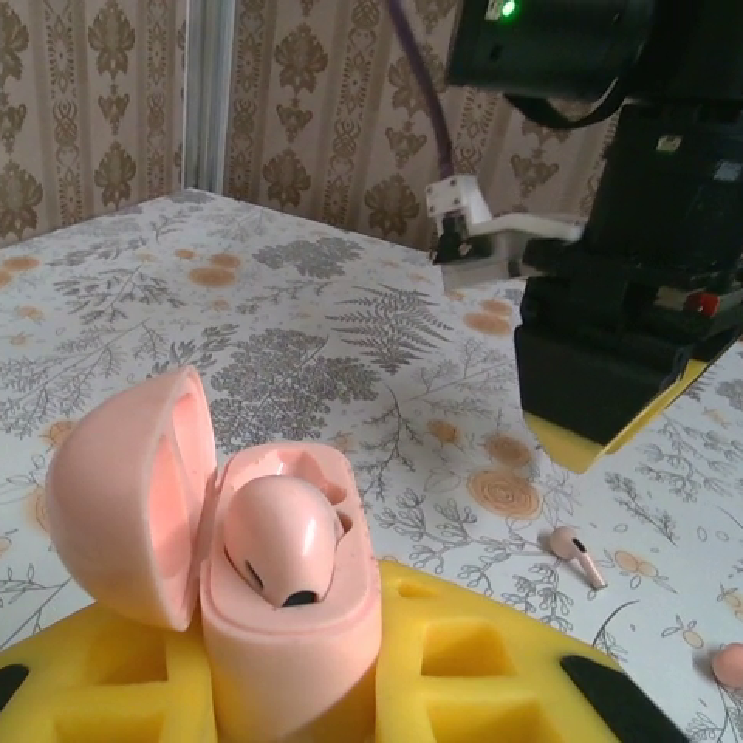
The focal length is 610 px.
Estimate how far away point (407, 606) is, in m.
0.072
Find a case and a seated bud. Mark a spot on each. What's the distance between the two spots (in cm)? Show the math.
Case: at (293, 635), depth ≈ 5.8 cm
Seated bud: at (280, 542), depth ≈ 6.3 cm
Offset in the image plane ≈ 0.8 cm
Depth offset = 6.3 - 5.8 = 0.5 cm
Total distance = √(offset in the image plane² + depth offset²) = √(0.8² + 0.5²) = 0.9 cm
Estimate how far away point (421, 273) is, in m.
0.592
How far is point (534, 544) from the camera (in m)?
0.298
